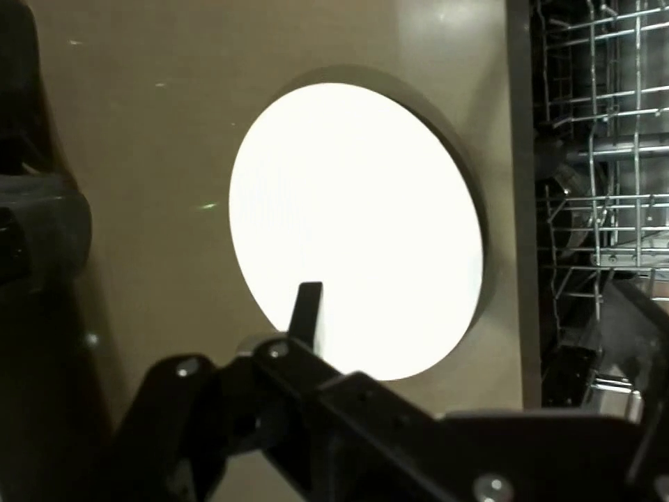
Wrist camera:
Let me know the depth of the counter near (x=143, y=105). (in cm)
~45 cm.
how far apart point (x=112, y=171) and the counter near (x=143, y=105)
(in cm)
~9 cm.
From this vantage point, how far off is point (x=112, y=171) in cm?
~51 cm.
